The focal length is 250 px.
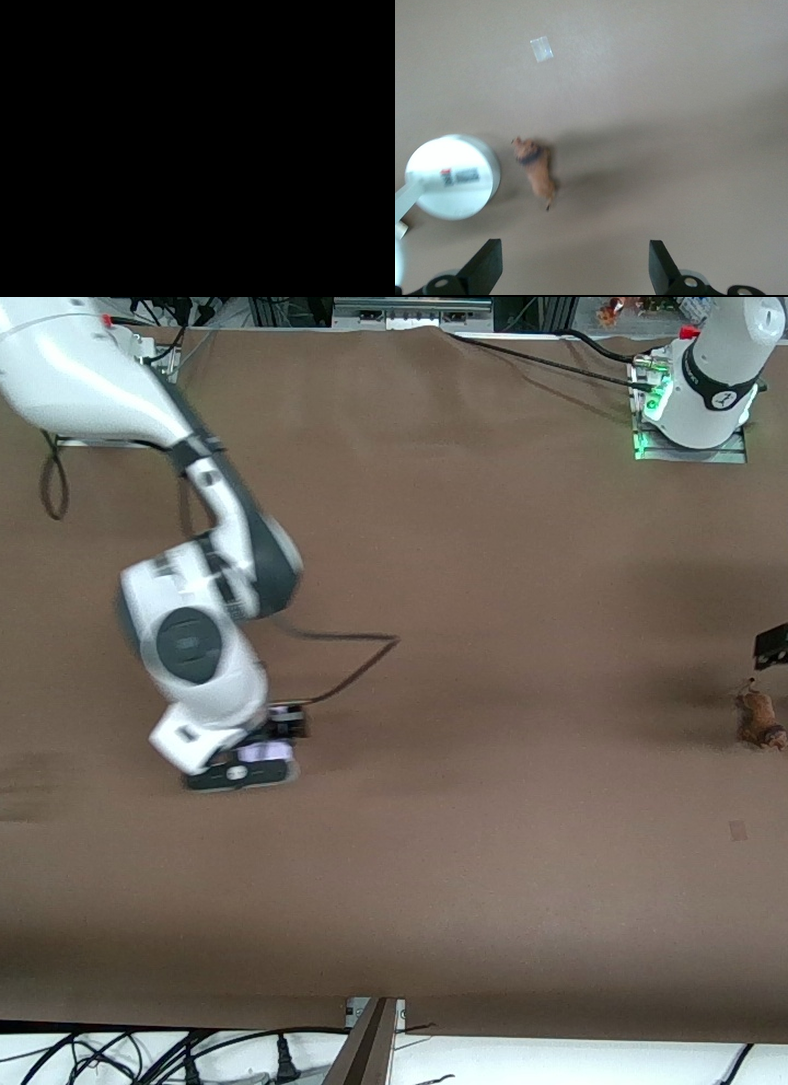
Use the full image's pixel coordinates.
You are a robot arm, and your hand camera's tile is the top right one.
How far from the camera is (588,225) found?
411 mm

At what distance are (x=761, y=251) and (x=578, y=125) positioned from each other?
0.394 metres

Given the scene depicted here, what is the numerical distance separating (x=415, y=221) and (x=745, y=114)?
54.7cm

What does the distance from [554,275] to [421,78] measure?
37.1 cm

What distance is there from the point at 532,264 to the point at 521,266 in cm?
1.8

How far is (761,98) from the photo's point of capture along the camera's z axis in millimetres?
381

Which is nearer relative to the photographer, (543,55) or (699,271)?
(543,55)

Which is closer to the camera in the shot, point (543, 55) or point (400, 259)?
point (400, 259)

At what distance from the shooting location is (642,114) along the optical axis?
0.378 meters

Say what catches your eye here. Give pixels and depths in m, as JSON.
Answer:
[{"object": "lion statue", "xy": [537, 171], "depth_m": 0.335}]

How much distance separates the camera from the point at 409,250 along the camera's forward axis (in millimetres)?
405

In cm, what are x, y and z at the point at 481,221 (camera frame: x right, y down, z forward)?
(-17.8, 11.9, 40.1)

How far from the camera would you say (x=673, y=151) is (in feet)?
1.286

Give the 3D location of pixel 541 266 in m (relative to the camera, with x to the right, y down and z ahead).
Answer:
(-0.084, 0.204, 0.423)

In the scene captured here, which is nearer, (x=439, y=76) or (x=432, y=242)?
(x=439, y=76)

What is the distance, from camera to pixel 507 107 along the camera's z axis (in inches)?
14.43

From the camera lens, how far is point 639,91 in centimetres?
37.0

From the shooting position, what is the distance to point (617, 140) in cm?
38.4
